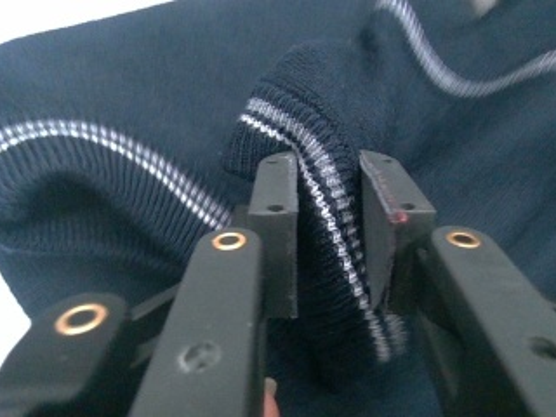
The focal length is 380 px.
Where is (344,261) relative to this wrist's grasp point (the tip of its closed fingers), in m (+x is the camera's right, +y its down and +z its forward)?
(0.007, 0.020, 0.001)

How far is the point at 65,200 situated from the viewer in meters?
0.121

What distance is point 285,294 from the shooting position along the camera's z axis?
8.9 centimetres

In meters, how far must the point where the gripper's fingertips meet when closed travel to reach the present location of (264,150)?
0.025

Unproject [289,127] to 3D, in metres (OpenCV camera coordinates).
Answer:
(0.004, -0.024, 0.114)

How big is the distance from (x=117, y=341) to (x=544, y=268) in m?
0.171

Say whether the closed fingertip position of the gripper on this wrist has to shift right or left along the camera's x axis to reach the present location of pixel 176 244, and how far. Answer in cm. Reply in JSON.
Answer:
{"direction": "left", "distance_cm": 4.5}

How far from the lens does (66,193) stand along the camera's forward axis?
0.120m

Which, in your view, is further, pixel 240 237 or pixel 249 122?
pixel 249 122

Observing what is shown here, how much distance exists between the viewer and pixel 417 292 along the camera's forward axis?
84 mm

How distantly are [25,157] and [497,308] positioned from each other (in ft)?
0.411

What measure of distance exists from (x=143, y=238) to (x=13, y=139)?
4.6cm

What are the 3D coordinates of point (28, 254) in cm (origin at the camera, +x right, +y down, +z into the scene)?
(-7.8, 1.4, 12.3)

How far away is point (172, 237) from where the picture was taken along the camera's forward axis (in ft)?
0.400

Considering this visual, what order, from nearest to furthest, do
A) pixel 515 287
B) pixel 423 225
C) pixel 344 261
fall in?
pixel 515 287 < pixel 423 225 < pixel 344 261

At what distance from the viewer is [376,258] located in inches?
3.80

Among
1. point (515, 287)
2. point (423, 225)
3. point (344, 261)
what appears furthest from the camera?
point (344, 261)

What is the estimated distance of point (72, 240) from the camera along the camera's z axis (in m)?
0.124

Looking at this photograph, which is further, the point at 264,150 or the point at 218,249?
the point at 264,150

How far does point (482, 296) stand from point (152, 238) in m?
0.097

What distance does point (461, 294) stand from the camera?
6.2 cm

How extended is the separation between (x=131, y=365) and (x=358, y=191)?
0.075 metres

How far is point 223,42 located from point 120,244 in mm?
98

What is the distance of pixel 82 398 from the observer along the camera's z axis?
5.2cm

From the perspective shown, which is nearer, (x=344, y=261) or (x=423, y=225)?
(x=423, y=225)

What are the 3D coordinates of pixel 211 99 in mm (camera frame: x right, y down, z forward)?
(-26, -43, 152)

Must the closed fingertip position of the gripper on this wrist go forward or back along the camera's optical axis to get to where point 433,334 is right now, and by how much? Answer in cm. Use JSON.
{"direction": "back", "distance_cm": 3.4}
